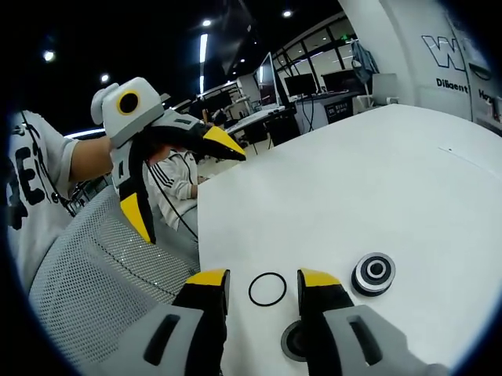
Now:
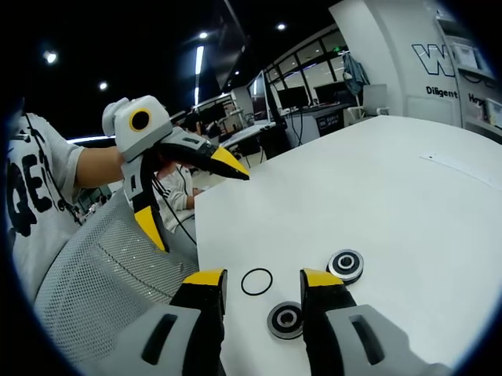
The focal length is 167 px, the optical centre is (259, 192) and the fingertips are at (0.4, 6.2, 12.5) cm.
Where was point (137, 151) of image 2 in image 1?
[126, 136]
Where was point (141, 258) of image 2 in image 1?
[138, 254]
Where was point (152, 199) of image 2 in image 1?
[140, 186]
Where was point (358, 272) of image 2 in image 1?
[389, 282]
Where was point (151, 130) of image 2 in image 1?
[141, 113]
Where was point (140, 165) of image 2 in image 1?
[129, 151]
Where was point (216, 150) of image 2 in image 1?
[209, 129]
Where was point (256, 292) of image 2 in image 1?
[266, 302]
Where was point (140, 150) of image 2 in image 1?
[129, 135]
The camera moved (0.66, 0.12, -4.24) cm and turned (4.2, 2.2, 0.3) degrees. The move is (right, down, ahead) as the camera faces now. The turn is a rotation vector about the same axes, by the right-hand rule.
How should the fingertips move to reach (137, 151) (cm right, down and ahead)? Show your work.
Same point in image 1: (126, 136)
Lens distortion: too large to triangulate
Depth by eye: about 16.1 cm
Right of the camera: about -15.0 cm
Down from the camera: about -5.1 cm
Offset = (right, down, depth) - fingertips = (-15.0, -5.1, 16.1) - (0.4, 6.2, 12.5) = (-15.4, -11.3, 3.6) cm
Would closing now pinch that exact spot? no
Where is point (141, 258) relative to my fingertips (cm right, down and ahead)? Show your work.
Same point in image 1: (138, 254)
Lens distortion: too large to triangulate
Depth by eye: about 19.0 cm
Right of the camera: about -17.7 cm
Down from the camera: about 10.0 cm
Offset = (right, down, depth) - fingertips = (-17.7, 10.0, 19.0) - (0.4, 6.2, 12.5) = (-18.1, 3.8, 6.5) cm
Would closing now pinch that exact spot? no
